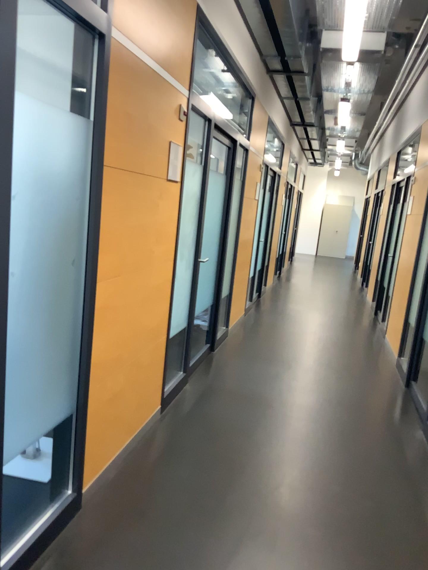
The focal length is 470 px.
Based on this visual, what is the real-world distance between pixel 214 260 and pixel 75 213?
97.8 inches

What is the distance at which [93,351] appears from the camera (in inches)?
83.7

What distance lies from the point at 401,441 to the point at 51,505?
7.55ft

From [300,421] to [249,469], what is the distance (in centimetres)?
82

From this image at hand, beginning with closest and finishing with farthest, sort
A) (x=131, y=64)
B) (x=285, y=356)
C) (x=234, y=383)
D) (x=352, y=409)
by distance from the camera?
(x=131, y=64)
(x=352, y=409)
(x=234, y=383)
(x=285, y=356)

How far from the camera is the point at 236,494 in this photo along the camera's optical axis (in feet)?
7.95

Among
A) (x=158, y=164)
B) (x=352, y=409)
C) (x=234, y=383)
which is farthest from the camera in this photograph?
(x=234, y=383)

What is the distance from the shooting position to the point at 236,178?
4.75m

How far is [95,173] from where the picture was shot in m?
1.94

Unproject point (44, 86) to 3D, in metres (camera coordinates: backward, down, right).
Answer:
(-1.57, -0.66, -0.57)

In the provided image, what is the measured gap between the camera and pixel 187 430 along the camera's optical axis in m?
3.05

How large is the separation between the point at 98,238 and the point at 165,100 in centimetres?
98

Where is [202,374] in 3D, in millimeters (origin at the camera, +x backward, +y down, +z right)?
(-4047, 780, -104)

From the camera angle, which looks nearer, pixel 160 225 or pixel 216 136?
pixel 160 225

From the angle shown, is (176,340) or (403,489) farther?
(176,340)

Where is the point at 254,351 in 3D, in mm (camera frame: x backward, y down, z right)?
(-4754, 692, 395)

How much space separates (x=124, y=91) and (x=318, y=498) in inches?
87.4

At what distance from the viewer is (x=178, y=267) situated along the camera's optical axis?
332 centimetres

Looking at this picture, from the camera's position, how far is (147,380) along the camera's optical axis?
2863mm

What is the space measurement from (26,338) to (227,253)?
323cm

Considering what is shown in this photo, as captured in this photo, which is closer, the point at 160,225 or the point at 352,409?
the point at 160,225

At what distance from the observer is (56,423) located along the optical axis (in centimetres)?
193

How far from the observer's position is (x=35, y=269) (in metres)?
1.61
